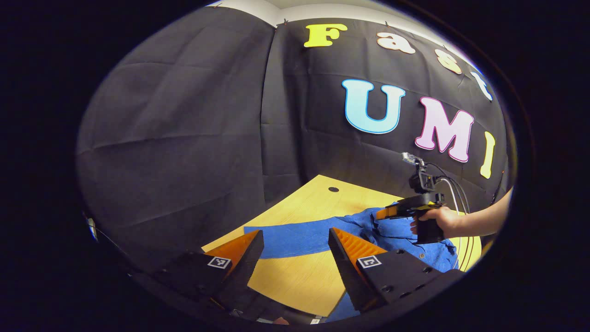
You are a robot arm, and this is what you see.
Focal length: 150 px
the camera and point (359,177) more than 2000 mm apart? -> no
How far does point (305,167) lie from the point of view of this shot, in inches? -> 34.6 in
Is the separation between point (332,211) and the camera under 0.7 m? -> yes
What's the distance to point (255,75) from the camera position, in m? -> 0.656 m
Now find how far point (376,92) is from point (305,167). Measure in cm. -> 62.0 cm
